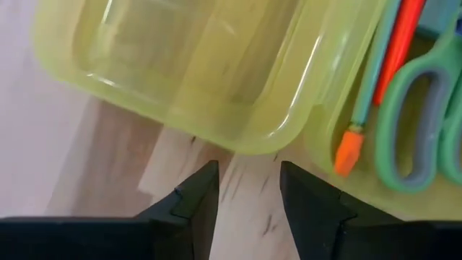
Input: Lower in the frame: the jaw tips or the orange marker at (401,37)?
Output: The jaw tips.
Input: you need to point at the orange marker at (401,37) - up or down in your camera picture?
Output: Up.
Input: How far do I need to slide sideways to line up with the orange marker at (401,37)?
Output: 3 inches to the right.
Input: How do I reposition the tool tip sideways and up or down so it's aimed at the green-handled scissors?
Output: 4 inches to the right / 0 inches up.
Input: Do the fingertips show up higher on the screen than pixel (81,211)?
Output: Yes.
